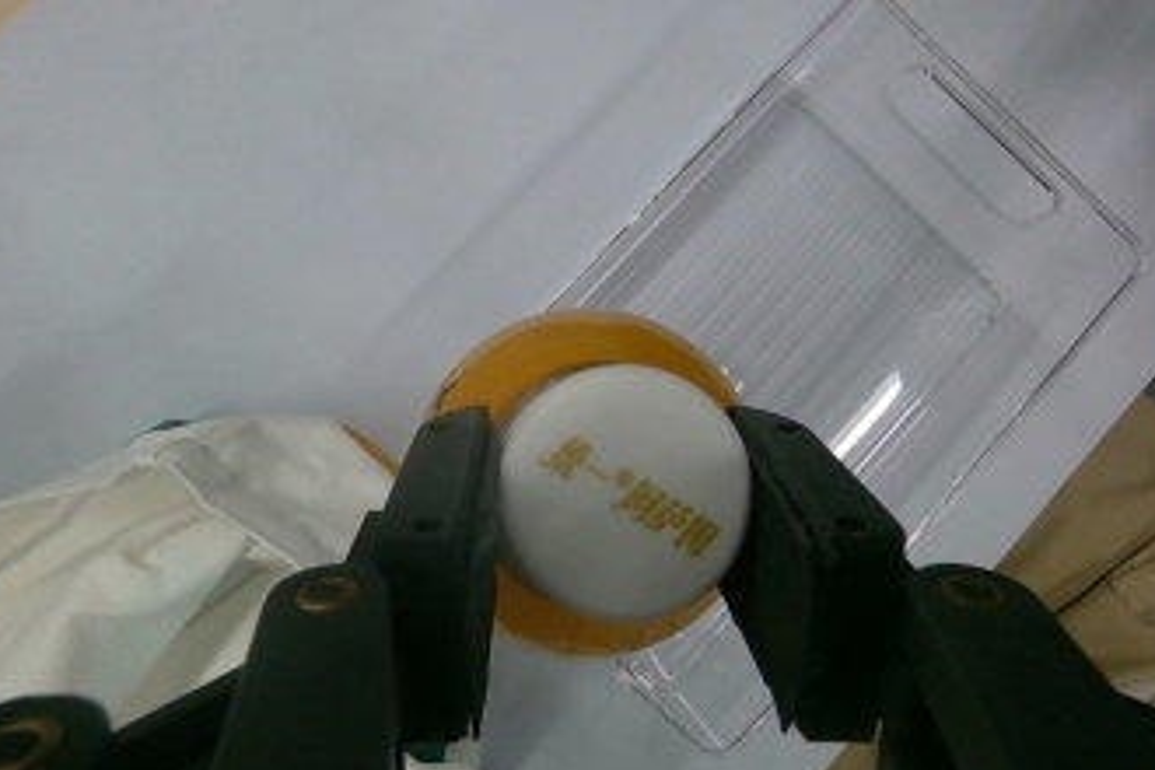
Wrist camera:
will need to grip the white cap, how wide is it
Round it. Don't use digits.
One inch
